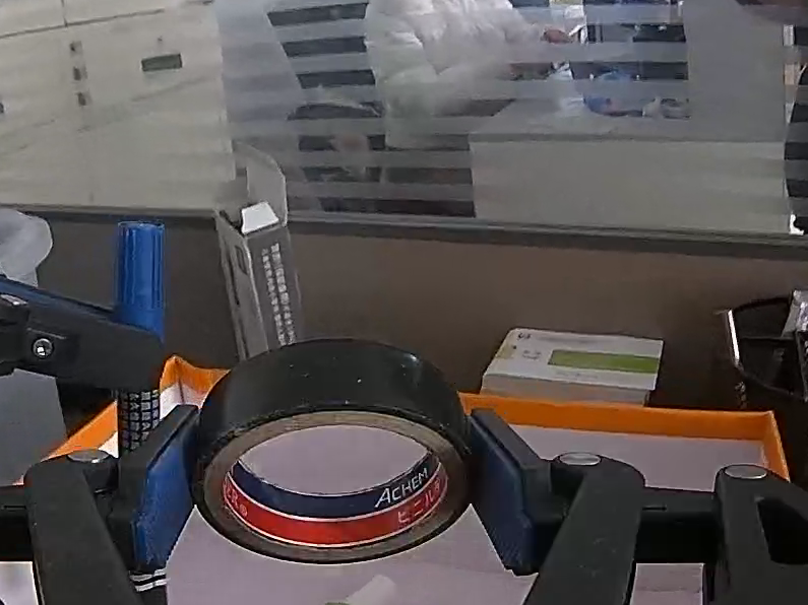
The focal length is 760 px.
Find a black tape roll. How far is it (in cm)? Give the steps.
Position in the image: (320, 383)
Edge pixels: (193, 451), (468, 451)
Size in pixels = 468 - 193 = 275 px
Real size: about 4.6 cm
Distance from the camera = focal length * real size / size in pixels = 760 * 4.6 / 275 = 12.7 cm
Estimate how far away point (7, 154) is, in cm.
62.6
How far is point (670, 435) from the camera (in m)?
0.28
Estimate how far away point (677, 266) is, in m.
0.38
